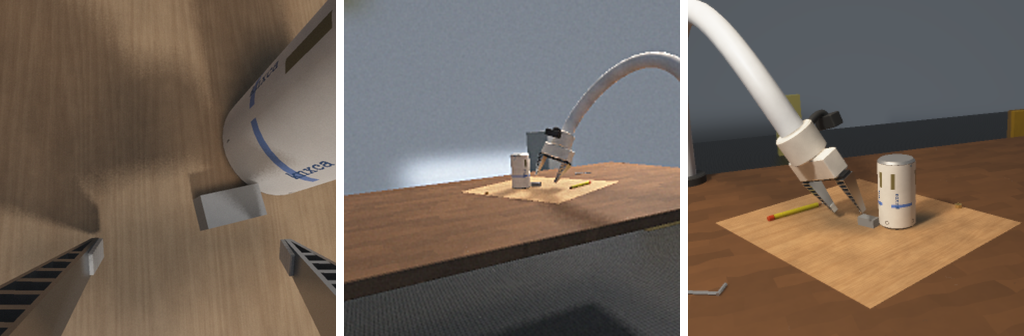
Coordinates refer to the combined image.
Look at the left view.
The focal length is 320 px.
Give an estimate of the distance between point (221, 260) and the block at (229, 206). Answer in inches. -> I get 1.3in.
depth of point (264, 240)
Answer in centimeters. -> About 18.1cm from the camera.
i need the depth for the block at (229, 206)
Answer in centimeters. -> That's 16.6cm.
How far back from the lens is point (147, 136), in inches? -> I'd say 7.2in.
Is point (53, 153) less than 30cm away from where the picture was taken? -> yes
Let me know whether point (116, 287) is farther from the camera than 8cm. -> yes
